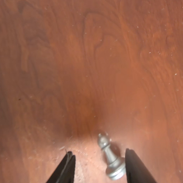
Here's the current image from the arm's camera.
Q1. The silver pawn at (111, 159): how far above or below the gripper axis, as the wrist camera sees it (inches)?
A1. In the eye-in-hand camera, the up/down gap between the gripper's aim and the silver pawn at (111, 159) is 1.8 inches down.

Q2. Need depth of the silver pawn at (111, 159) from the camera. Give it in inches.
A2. The distance from the camera to the silver pawn at (111, 159) is 5.5 inches.

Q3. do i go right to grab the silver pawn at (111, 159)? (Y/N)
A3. Y

